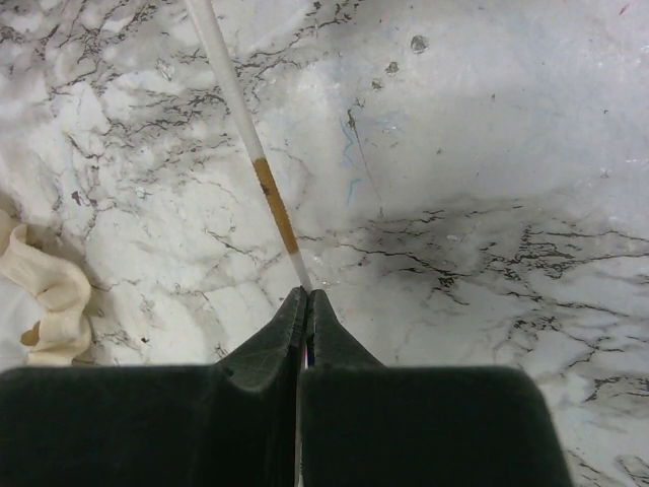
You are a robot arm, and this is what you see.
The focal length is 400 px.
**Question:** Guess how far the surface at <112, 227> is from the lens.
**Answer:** 0.241 metres.

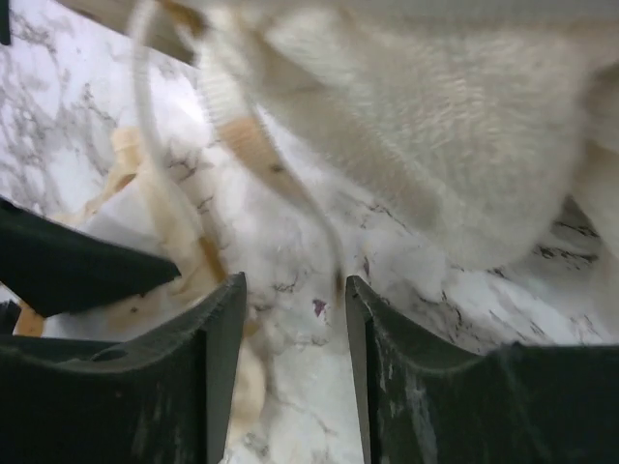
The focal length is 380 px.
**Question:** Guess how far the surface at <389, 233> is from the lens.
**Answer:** 0.179 metres.

